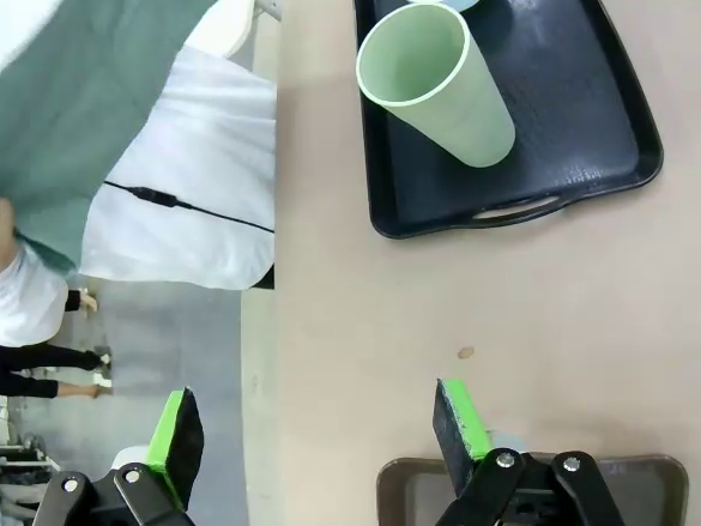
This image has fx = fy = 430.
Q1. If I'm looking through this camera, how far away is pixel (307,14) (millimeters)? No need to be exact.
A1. 602 millimetres.

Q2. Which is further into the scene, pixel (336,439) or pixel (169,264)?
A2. Pixel (169,264).

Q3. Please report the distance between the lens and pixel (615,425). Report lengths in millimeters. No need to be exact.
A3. 300 millimetres.

